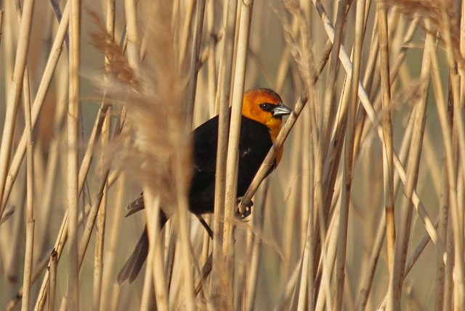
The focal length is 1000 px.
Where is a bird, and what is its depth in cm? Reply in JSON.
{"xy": [204, 162], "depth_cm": 80.7}
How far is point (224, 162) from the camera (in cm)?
56.5
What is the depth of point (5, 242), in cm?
82.0
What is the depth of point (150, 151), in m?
0.473
